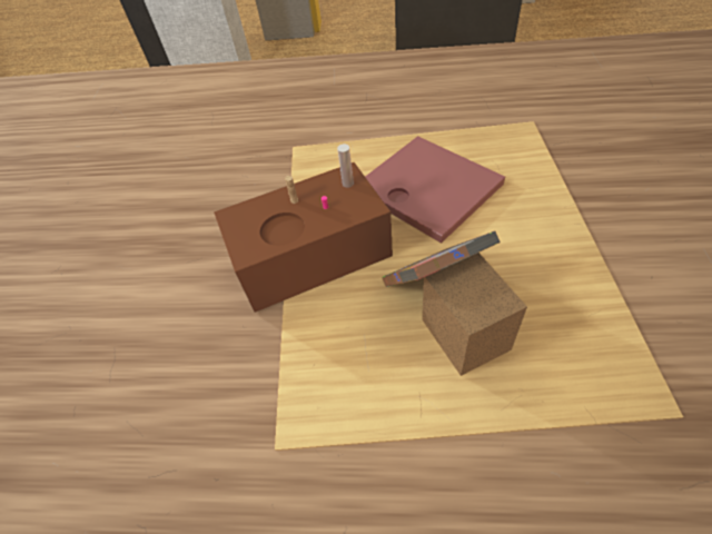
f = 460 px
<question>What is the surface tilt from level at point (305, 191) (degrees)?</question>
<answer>0</answer>
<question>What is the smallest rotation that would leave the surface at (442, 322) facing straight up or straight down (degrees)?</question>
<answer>90</answer>
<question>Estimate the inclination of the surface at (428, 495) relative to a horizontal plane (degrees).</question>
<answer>0</answer>
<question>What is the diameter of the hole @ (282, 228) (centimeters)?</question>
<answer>3.6</answer>
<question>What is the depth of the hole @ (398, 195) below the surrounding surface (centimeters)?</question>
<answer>0.4</answer>
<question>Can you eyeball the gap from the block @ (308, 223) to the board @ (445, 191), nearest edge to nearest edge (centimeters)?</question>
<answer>1.2</answer>
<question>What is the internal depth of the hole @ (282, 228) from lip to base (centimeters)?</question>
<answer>0.4</answer>
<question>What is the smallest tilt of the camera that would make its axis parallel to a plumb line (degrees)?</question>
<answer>39</answer>
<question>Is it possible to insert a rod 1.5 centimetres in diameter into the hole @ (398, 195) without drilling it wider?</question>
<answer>Yes</answer>
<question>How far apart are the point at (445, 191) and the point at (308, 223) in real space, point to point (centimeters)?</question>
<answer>14.6</answer>
